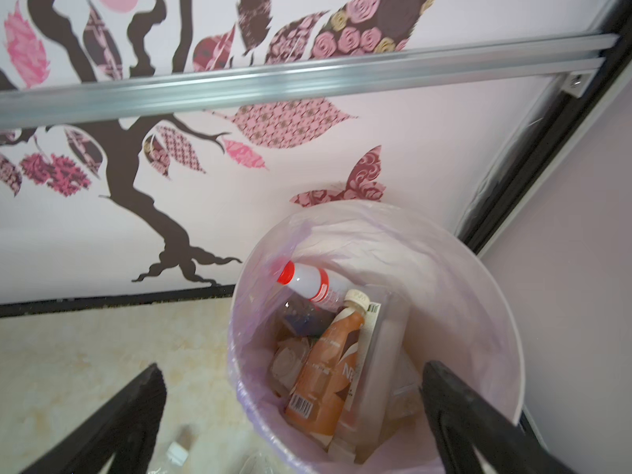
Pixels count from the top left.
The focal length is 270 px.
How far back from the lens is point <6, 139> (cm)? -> 31.3cm
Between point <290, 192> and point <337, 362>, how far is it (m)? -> 0.269m
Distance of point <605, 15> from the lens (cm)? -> 31.3cm
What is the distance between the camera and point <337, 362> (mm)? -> 312mm
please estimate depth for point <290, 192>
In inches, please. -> 18.4in
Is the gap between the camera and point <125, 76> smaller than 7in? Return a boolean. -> false
